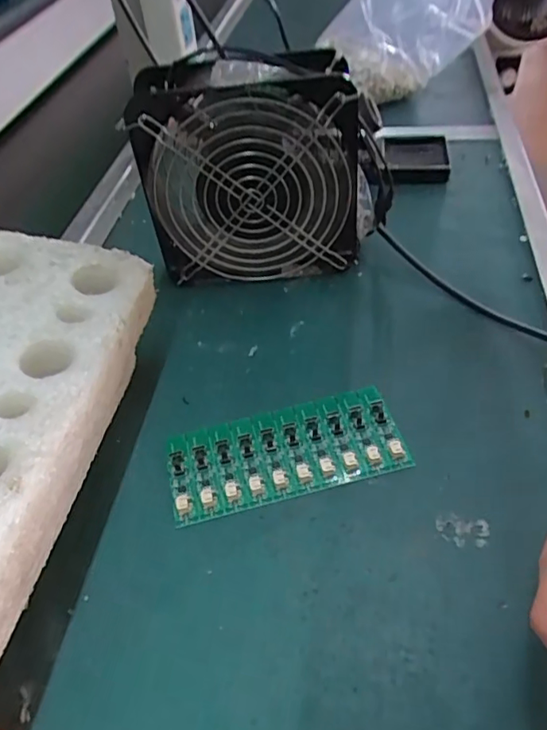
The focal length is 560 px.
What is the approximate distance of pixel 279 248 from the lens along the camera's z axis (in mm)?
432

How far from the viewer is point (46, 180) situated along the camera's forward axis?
67.9cm

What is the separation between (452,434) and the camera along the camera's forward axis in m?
0.339

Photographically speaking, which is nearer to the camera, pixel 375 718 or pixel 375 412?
pixel 375 718

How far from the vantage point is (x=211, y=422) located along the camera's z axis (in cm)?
36.0

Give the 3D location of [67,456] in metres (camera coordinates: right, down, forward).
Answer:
(-0.094, 0.042, 0.256)

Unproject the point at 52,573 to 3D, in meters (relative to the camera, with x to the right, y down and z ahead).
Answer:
(-0.115, 0.109, 0.293)

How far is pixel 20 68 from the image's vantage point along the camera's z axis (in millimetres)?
564

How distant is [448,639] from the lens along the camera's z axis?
25.8cm

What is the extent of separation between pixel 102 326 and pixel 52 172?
464mm

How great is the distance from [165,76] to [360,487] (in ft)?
0.982

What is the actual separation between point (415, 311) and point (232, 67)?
0.213 m

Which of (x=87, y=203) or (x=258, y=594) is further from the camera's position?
(x=87, y=203)

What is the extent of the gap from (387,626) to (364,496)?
0.069 m

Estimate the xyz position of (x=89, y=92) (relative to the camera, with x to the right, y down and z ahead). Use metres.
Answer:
(-0.200, -0.296, 0.611)

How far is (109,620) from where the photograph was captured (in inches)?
10.82

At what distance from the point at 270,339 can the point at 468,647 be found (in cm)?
23.2

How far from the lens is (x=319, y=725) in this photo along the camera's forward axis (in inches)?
9.34

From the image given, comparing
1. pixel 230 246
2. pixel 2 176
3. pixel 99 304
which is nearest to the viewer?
pixel 99 304

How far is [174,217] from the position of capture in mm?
410

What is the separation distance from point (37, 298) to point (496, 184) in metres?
0.434

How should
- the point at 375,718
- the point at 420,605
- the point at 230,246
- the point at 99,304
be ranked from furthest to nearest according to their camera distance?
the point at 230,246 → the point at 99,304 → the point at 420,605 → the point at 375,718

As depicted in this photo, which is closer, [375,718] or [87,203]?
[375,718]
